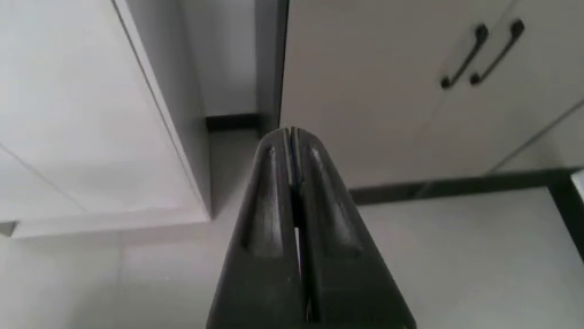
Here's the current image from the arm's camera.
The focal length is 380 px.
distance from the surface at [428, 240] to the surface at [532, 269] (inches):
12.6
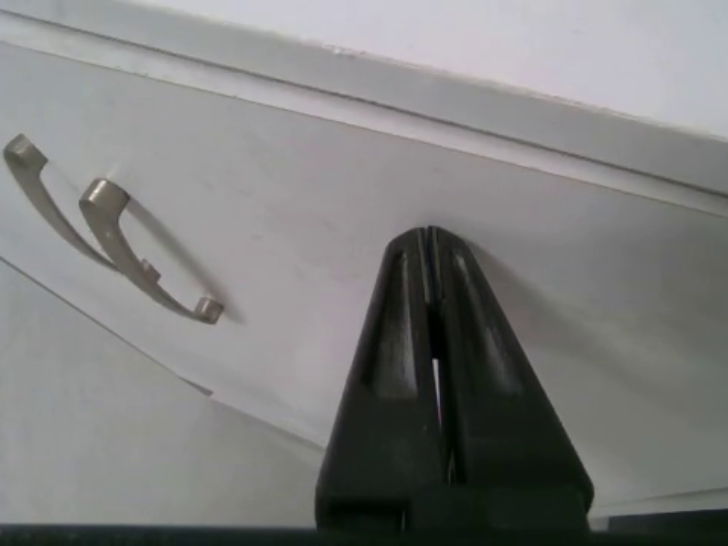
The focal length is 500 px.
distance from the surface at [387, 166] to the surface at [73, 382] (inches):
43.6
